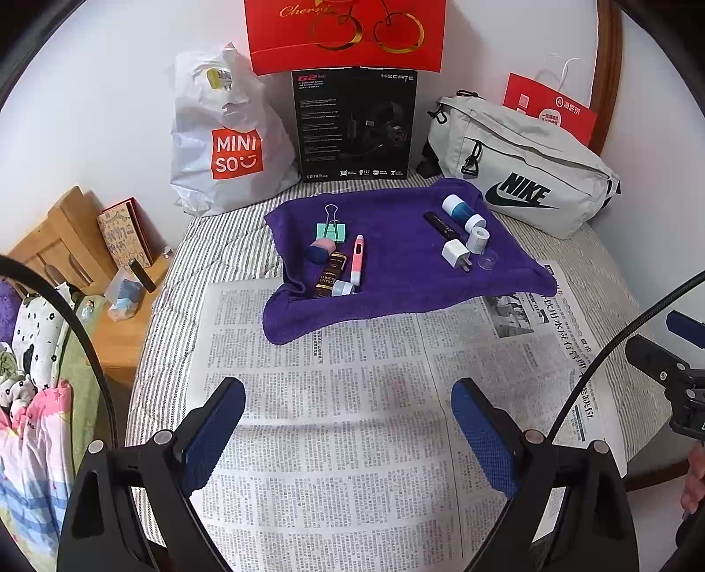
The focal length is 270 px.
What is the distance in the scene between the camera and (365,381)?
0.267 m

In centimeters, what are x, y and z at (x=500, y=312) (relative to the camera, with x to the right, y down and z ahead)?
(19.9, 0.9, 31.4)

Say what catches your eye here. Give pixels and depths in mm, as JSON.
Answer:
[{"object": "grey Nike bag", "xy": [520, 175], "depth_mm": 361}, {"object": "white charger plug", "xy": [454, 254], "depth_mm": 337}, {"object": "wooden nightstand", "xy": [121, 341], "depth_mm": 486}, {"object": "spread newspaper", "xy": [344, 417], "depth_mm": 243}, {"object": "pink pen", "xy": [357, 260], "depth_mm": 341}, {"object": "purple towel", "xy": [396, 246], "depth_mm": 377}]

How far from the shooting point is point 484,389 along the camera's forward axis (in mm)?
254

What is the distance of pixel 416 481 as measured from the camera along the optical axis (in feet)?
0.667

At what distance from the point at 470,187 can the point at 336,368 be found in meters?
0.380

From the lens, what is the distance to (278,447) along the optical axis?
0.224m

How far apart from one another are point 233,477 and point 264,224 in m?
0.377

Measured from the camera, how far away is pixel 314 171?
0.476 meters

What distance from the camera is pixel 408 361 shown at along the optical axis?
280mm

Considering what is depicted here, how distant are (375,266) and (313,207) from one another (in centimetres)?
14.5

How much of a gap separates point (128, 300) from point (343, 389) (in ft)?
2.032

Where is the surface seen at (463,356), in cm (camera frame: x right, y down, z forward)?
(12.9, 5.7, 28.1)

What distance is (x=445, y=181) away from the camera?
432 millimetres

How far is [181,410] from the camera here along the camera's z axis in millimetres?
246

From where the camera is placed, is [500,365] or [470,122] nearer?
[500,365]

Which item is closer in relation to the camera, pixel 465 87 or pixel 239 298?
pixel 239 298

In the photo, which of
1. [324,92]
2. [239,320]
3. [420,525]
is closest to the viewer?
[420,525]
